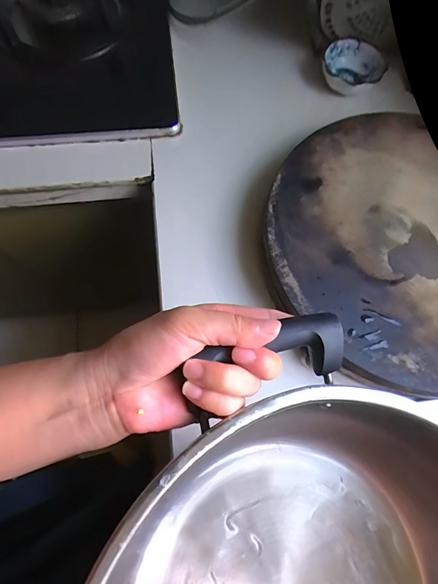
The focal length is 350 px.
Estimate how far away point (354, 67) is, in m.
0.55
